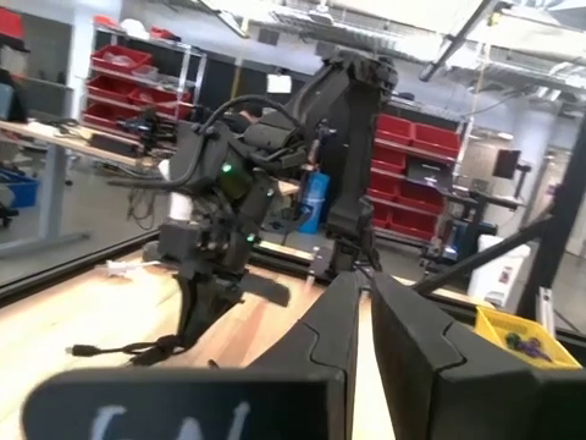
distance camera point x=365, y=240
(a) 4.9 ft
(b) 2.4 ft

b

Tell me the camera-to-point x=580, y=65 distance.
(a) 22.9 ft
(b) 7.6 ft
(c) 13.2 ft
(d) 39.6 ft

c

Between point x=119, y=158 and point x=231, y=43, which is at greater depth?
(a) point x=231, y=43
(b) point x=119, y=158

a

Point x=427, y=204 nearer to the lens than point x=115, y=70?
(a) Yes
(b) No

a

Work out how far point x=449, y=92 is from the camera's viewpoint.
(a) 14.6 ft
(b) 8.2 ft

a

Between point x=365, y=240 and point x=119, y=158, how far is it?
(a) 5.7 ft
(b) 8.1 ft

a

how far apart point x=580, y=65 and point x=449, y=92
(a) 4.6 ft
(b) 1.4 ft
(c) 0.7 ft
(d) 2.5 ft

a

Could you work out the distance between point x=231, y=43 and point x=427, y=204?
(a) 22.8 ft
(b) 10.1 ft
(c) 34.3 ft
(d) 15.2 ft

b

